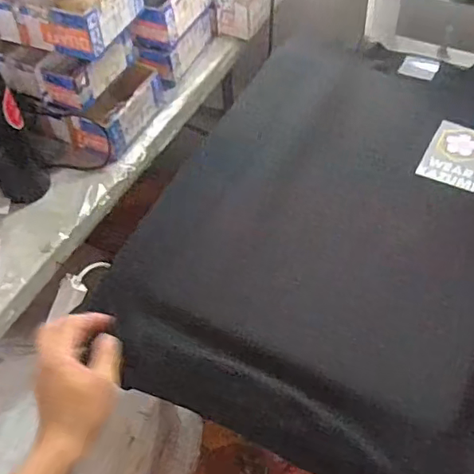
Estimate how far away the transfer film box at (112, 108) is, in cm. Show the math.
Endpoints: (76, 146), (157, 73)
True size ≈ 19.1 cm
Size in pixels = √((157 − 76)² + (146 − 73)²) = 109 px
Focal length ≈ 560 px
Depth = focal length × true size / size in pixels = 560 × 19.1 / 109 = 98.1 cm
